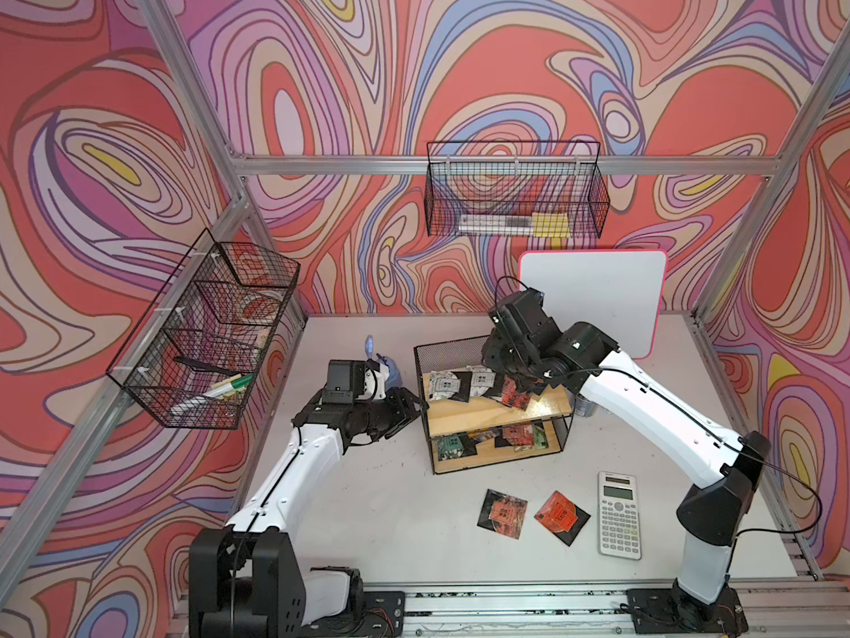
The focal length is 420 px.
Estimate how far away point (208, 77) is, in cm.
78.9
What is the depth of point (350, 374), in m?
0.670
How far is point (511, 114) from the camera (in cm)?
85.7
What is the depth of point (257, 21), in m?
0.730
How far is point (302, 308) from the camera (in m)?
1.223
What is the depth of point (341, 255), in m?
1.113
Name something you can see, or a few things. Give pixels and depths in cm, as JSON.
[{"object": "red tea bag black edge", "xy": [502, 513], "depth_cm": 85.9}, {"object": "white patterned tea bag", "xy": [443, 384], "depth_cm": 86.1}, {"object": "aluminium base rail", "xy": [454, 635], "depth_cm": 73.1}]
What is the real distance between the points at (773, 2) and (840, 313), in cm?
55.8
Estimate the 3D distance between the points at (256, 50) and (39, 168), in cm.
42.3
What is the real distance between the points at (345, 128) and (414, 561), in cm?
89.2
